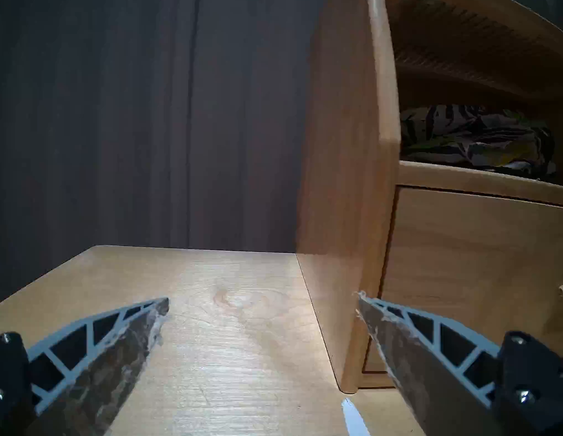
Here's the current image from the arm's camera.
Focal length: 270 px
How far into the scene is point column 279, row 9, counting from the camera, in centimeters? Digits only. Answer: 89.5
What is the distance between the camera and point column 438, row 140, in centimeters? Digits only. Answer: 31.5
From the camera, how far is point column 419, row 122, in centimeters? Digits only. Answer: 38.8
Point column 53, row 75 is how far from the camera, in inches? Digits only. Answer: 31.0
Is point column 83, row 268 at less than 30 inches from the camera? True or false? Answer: true
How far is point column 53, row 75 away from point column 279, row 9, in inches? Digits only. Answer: 33.1
